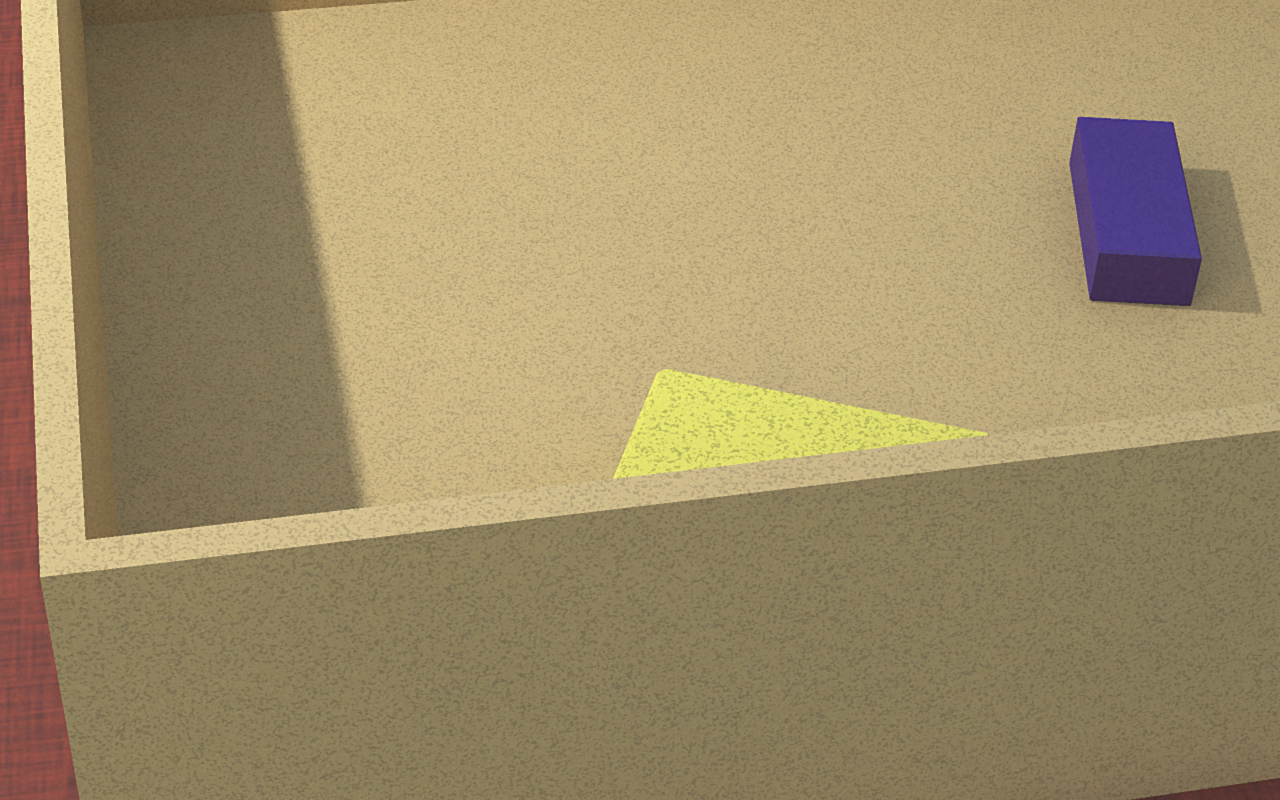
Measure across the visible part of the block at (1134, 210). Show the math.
Real size ≈ 3.4 cm
Endpoints: (1078, 219), (1189, 203)
Size in pixels = √((1189 - 1078)² + (219 - 203)²) = 112 px
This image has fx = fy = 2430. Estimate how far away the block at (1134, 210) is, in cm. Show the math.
Depth = focal length · real size / size in pixels = 2430 · 3.4 / 112 = 73.8 cm
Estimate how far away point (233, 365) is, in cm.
71.0
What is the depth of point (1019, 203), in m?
0.784
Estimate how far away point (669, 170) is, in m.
0.791
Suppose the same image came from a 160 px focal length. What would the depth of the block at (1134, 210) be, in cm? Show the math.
Depth = focal length · real size / size in pixels = 160 · 3.4 / 112 = 4.9 cm
